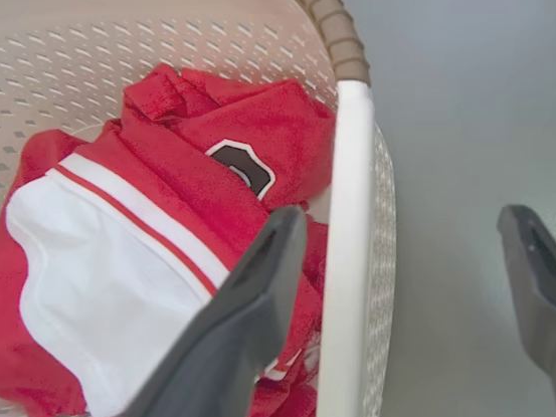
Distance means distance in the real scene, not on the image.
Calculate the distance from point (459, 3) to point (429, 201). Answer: 5 in
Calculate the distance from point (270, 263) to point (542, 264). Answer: 2 in
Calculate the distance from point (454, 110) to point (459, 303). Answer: 4 in
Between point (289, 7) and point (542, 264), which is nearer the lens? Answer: point (542, 264)
